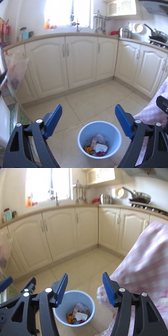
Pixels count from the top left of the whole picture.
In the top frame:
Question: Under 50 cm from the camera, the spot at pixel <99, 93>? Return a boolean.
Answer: False

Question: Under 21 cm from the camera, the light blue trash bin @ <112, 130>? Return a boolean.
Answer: False

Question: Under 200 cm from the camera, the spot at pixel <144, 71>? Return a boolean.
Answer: True

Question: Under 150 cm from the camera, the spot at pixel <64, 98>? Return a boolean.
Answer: True

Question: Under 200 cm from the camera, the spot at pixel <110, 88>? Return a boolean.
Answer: True

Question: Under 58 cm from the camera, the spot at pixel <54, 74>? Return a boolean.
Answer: False

